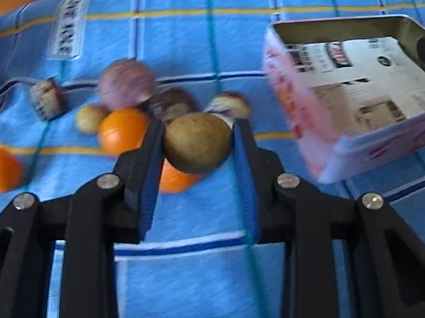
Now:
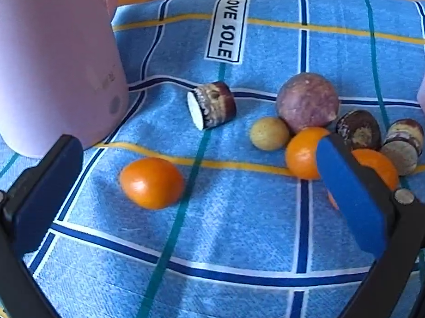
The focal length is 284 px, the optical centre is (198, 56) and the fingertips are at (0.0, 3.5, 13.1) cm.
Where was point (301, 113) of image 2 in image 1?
[114, 96]
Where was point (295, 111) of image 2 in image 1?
[109, 95]
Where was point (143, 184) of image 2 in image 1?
out of view
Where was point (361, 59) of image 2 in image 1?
[197, 37]
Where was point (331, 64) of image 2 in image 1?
[165, 46]
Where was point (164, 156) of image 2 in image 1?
[10, 148]
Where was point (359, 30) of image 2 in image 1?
[194, 9]
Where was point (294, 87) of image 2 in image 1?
[106, 73]
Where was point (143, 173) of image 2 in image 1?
out of view
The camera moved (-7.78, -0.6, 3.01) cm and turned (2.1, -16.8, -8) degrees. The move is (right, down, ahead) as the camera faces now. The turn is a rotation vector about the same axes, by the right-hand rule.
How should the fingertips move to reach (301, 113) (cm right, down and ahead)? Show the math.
In image 1: (114, 96)
Lens distortion: too large to triangulate
Depth ≈ 18.7 cm
Right of the camera ≈ 7.3 cm
Down from the camera ≈ 4.0 cm
From the fingertips = (right, down, depth) - fingertips = (7.3, 4.0, 18.7) - (0.0, 3.5, 13.1) = (7.3, 0.5, 5.6) cm
Between the fingers? no
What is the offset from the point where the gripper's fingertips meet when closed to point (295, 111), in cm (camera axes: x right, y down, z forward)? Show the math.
In image 1: (109, 95)
Lens distortion: too large to triangulate
Depth ≈ 18.9 cm
Right of the camera ≈ 6.9 cm
Down from the camera ≈ 3.9 cm
From the fingertips = (right, down, depth) - fingertips = (6.9, 3.9, 18.9) - (0.0, 3.5, 13.1) = (6.9, 0.4, 5.8) cm
Between the fingers? no
